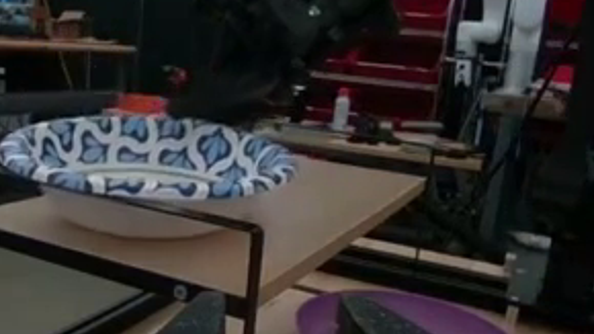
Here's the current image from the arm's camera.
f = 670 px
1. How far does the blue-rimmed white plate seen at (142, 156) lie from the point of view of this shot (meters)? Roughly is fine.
0.5 m
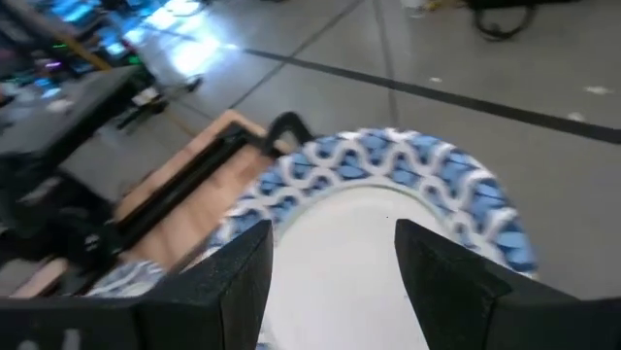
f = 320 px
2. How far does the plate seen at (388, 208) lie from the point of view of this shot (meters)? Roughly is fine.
0.2 m
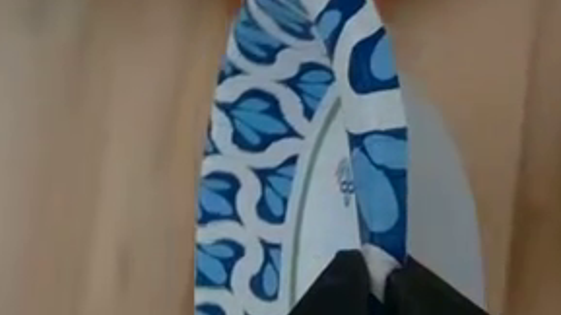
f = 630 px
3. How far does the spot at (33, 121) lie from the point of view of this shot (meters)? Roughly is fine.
0.4 m
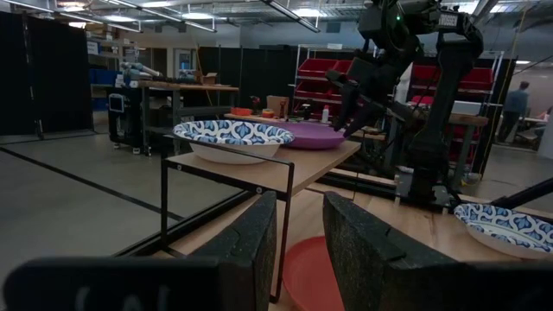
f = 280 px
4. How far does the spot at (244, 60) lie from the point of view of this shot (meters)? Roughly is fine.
4.0 m
